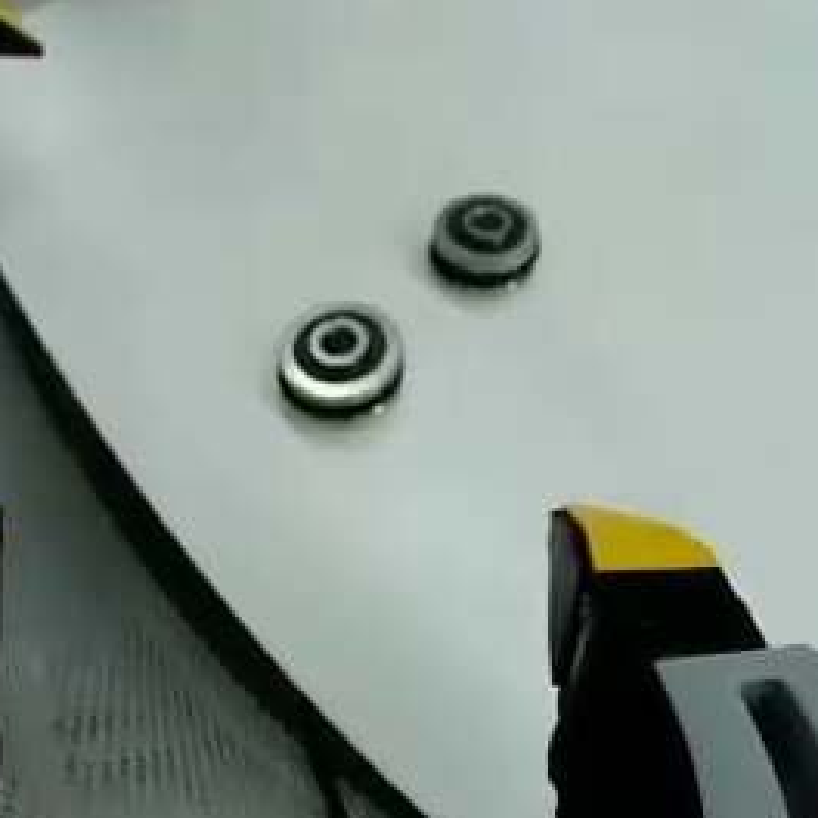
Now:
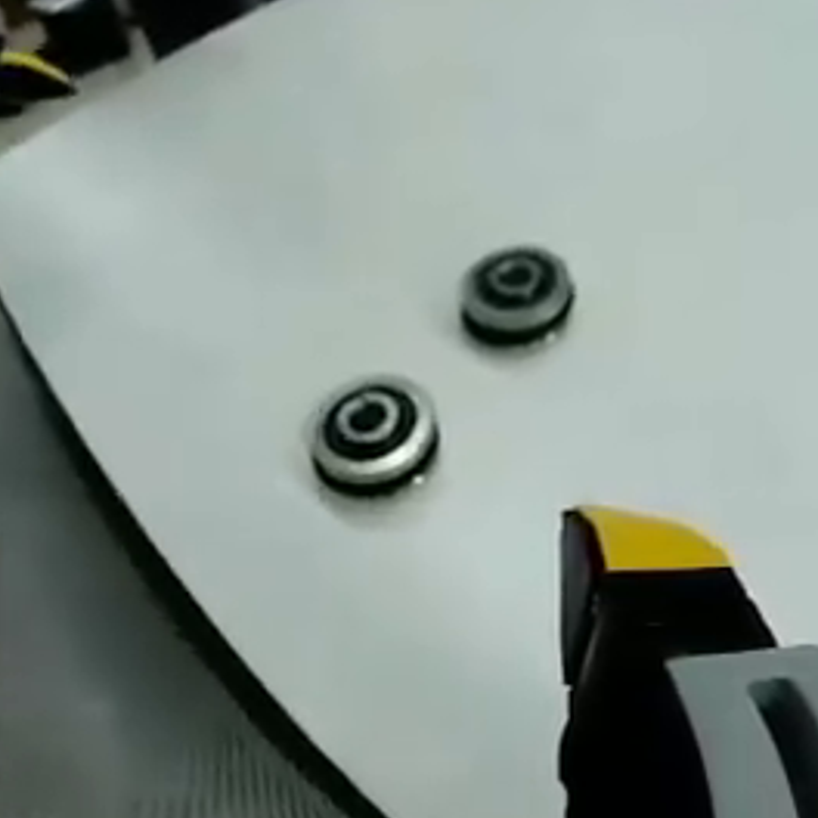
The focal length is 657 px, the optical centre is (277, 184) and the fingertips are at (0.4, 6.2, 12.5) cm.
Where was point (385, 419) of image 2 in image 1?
[355, 346]
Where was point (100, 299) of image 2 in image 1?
[55, 197]
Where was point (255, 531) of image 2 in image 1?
[219, 446]
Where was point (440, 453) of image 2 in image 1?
[404, 384]
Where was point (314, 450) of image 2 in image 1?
[281, 369]
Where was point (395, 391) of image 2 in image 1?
[365, 319]
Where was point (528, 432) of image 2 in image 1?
[492, 377]
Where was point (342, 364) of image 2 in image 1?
[312, 287]
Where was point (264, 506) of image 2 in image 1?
[228, 423]
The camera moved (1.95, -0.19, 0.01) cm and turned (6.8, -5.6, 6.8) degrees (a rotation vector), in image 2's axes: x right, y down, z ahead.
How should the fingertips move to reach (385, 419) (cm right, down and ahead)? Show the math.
Same point in image 1: (355, 346)
Lens distortion: small
Without the rotation = (355, 346) rotated by (-6.8, 5.6, -6.8) degrees = (450, 420)
Shift in x = 450 - 385 = 65 px
Pixels from centre = 450 - 277 = 173 px
Depth = (focal length * move right - pixels from centre * move ahead) / shift = (657 * 1.95 - 173 * 0.01) / 65 = (1281.15 - 1.73) / 65 = 1279.42 / 65 = 19.7 cm
Right of the camera ~ 3.4 cm
Down from the camera ~ 7.5 cm
Offset = (right, down, depth) - fingertips = (3.4, 7.5, 19.7) - (0.4, 6.2, 12.5) = (3.0, 1.3, 7.2) cm
Between the fingers? no
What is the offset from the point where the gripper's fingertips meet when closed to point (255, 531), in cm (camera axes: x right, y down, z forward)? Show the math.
Same point in image 1: (219, 446)
Lens distortion: noticeable, but triangulation still works here
Without the rotation = (219, 446) rotated by (-6.8, 5.6, -6.8) degrees = (320, 542)
Shift in x = 320 - 255 = 65 px
Pixels from centre = 320 - 277 = 43 px
Depth = (focal length * move right - pixels from centre * move ahead) / shift = (657 * 1.95 - 43 * 0.01) / 65 = (1281.15 - 0.43) / 65 = 1280.72 / 65 = 19.7 cm
Right of the camera ~ -0.7 cm
Down from the camera ~ 11.6 cm
Offset = (right, down, depth) - fingertips = (-0.7, 11.6, 19.7) - (0.4, 6.2, 12.5) = (-1.1, 5.4, 7.2) cm
Between the fingers? no
